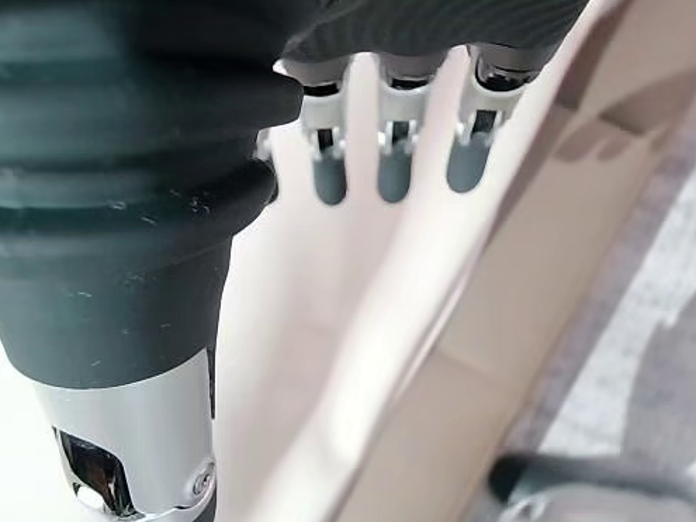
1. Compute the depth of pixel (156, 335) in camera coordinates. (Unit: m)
0.059 meters
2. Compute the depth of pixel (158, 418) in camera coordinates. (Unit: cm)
6.5 centimeters
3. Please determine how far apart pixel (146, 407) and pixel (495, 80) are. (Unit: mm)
134 millimeters
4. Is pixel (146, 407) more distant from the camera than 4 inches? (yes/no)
no
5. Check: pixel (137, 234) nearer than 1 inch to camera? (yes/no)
no
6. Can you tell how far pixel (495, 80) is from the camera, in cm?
14.5 centimeters
